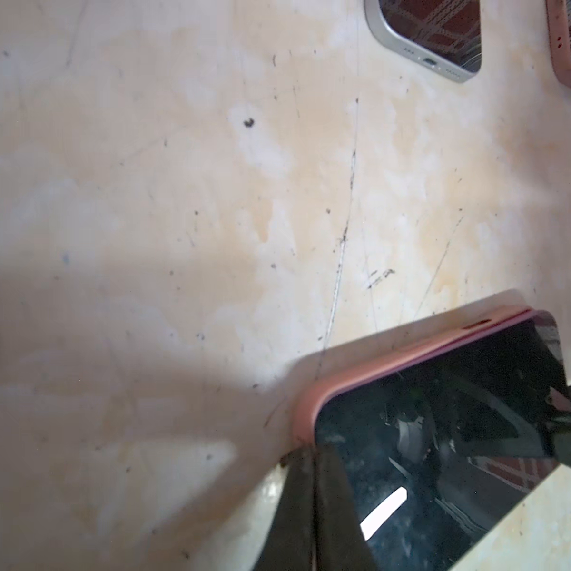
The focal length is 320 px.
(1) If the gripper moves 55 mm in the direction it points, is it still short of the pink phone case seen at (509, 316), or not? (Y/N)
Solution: Y
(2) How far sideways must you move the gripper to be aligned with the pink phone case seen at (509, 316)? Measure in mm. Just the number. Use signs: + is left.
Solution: -97
